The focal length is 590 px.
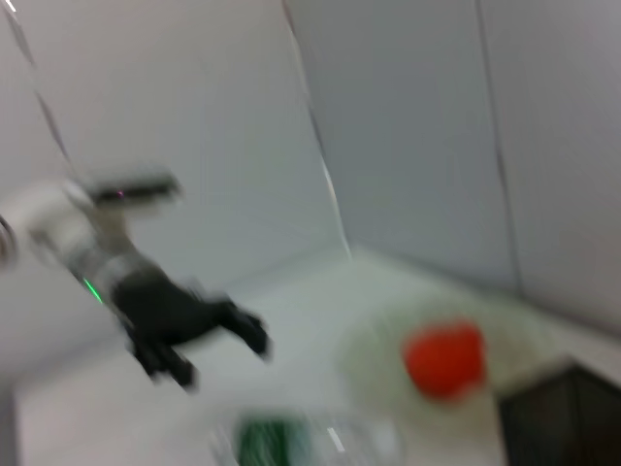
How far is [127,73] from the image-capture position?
0.881 m

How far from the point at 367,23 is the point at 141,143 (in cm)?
38.4

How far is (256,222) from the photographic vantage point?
1034 millimetres

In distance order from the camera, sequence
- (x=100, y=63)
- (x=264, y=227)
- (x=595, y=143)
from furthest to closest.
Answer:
(x=264, y=227)
(x=100, y=63)
(x=595, y=143)

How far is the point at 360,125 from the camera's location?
0.919 meters

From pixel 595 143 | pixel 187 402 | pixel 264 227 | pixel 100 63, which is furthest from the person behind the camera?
pixel 264 227

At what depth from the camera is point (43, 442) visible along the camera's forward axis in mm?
710

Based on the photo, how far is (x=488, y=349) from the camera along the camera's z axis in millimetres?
662

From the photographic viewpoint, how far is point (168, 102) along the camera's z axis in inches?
36.08

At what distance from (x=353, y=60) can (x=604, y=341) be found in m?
0.508

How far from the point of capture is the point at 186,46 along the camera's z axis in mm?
911

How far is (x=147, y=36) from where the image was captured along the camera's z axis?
0.883m

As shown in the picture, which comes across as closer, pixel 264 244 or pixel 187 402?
pixel 187 402

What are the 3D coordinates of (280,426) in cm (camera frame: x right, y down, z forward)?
(-3.4, 17.9, 54.9)

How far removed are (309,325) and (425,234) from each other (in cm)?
22.6

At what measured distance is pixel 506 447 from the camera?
435mm

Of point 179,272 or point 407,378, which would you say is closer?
point 407,378

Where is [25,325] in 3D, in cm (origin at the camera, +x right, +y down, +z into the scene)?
(-43.8, 13.7, 89.2)

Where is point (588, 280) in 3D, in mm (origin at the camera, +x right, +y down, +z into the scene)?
(303, 51, 662)

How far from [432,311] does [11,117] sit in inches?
25.00

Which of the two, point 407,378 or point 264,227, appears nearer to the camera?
point 407,378

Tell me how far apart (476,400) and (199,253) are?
0.561m

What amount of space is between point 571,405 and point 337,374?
31.2 cm
